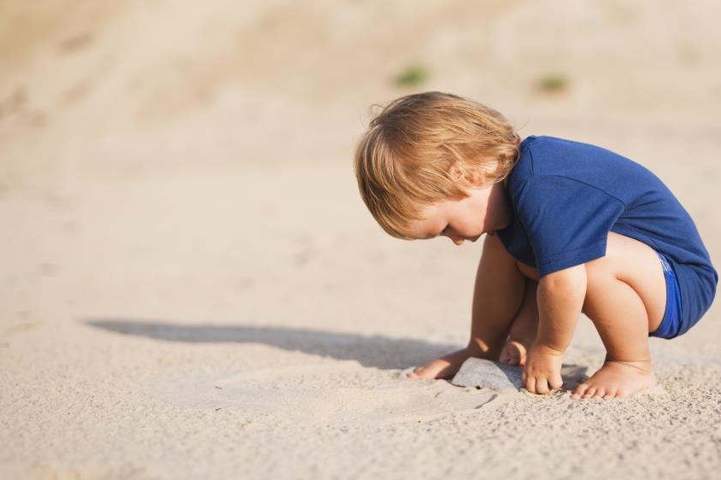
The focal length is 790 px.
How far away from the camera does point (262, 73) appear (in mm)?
9996

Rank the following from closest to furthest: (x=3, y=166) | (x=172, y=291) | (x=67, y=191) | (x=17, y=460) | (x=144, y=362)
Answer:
(x=17, y=460), (x=144, y=362), (x=172, y=291), (x=67, y=191), (x=3, y=166)

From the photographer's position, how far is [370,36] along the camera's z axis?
1033 cm

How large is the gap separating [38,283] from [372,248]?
1976mm

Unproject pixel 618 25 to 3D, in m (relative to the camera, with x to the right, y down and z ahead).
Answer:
(3.14, -2.62, 9.63)

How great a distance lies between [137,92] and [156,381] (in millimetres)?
8263

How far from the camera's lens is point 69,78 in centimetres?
1037

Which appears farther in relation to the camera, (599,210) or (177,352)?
(177,352)

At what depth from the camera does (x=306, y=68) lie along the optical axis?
9.97 meters

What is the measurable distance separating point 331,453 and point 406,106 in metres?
1.04

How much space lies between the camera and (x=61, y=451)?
178 centimetres

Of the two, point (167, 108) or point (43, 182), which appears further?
point (167, 108)

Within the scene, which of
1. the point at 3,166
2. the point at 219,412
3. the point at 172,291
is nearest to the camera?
the point at 219,412

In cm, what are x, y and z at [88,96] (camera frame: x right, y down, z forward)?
(-348, -184, 1002)

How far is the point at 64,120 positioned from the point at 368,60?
385 centimetres

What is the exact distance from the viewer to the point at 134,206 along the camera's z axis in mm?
6373

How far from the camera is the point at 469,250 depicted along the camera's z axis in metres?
4.85

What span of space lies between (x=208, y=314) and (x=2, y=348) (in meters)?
1.07

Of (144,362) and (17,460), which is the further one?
(144,362)

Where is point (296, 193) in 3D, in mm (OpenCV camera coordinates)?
(-537, -387, 6530)

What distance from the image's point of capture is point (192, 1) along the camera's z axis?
11436 millimetres

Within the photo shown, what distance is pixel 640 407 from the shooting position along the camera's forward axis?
2.05 m

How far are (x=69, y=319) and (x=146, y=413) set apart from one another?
155 cm
